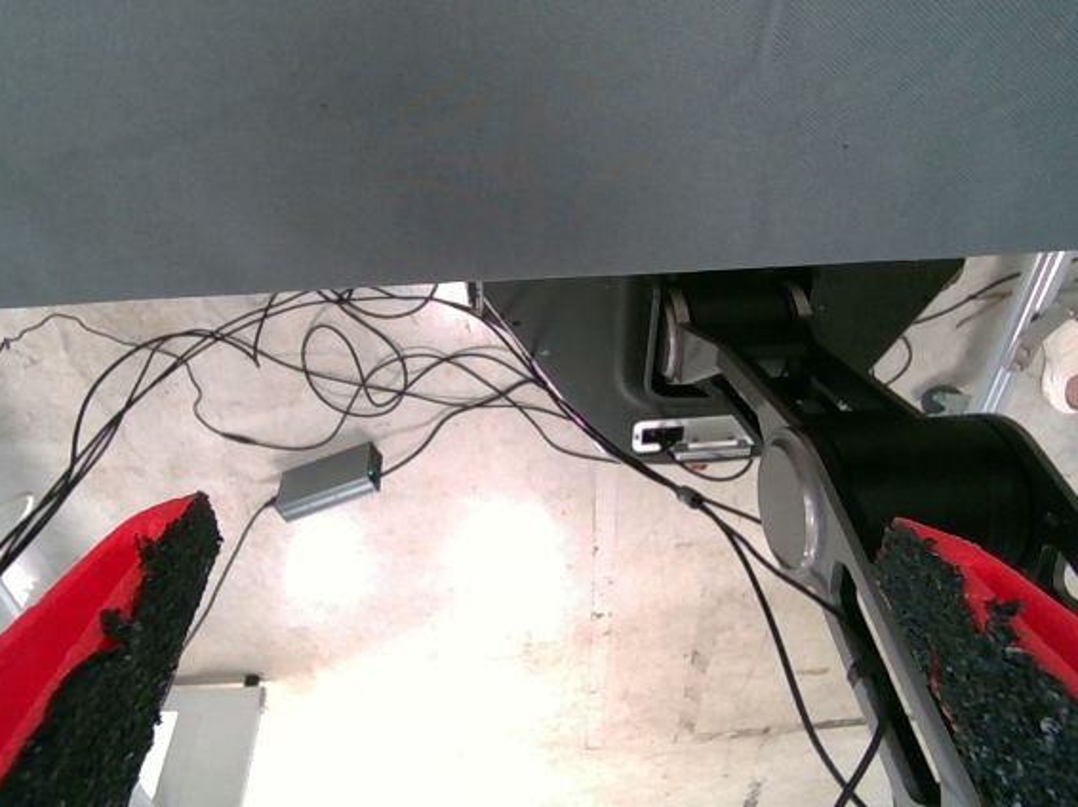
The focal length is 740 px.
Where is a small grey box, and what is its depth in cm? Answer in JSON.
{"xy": [347, 474], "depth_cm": 142.1}
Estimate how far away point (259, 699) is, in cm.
190.2
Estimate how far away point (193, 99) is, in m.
0.210
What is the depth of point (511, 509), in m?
1.596
